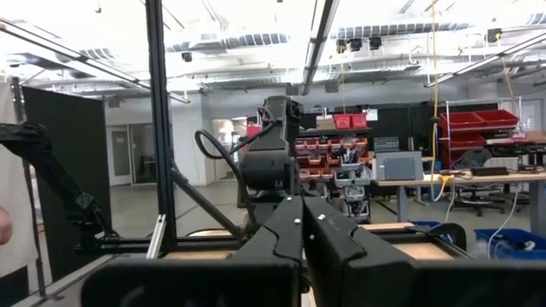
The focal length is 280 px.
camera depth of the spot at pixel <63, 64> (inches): 160
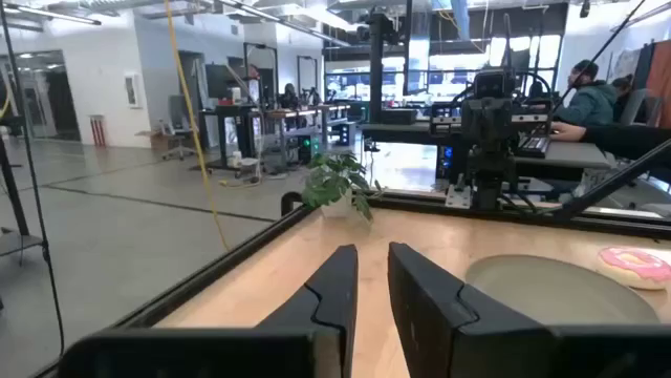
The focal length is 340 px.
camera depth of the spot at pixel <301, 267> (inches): 21
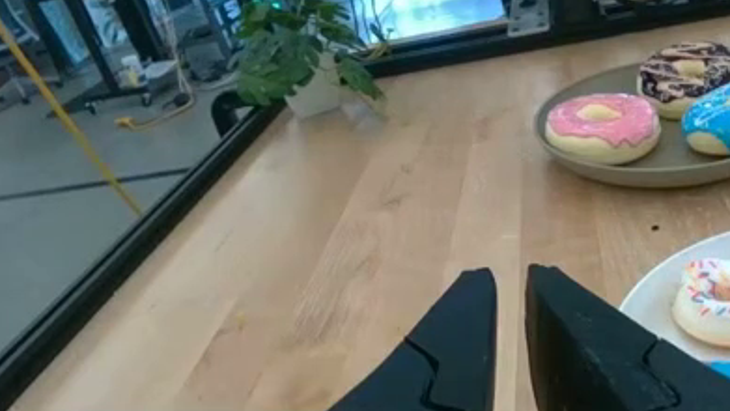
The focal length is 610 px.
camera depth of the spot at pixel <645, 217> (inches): 14
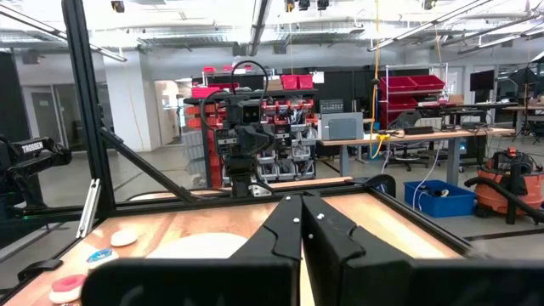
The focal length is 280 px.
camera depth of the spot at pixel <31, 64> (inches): 166
